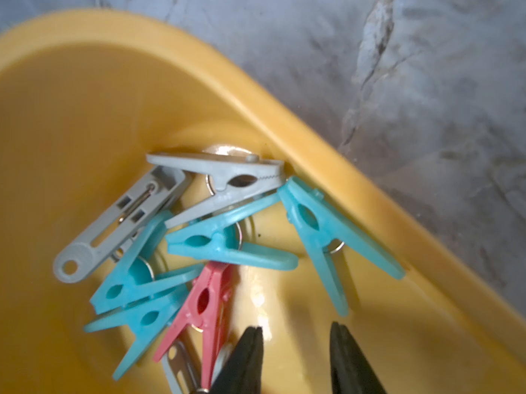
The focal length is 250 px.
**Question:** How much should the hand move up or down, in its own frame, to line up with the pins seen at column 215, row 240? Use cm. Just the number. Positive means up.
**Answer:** 2.6

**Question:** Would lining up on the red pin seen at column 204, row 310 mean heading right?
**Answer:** nope

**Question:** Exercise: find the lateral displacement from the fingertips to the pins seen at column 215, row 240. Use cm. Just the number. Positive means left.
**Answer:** 3.5

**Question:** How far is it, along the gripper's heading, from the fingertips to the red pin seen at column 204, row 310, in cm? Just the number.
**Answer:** 1.4

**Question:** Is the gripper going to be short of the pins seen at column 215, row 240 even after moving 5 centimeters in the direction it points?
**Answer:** nope

